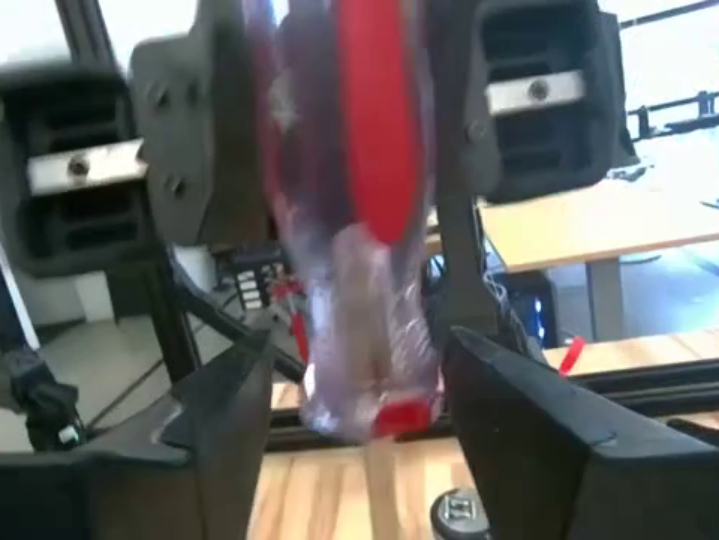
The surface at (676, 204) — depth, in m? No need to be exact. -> Approximately 1.93 meters
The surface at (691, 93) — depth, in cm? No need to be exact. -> Approximately 383 centimeters
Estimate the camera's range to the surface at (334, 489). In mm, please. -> Approximately 518 millimeters
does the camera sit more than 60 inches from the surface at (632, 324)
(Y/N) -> Y
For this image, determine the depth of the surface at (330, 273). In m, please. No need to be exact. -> Approximately 0.09 meters
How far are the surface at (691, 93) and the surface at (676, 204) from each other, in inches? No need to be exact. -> Approximately 100 inches
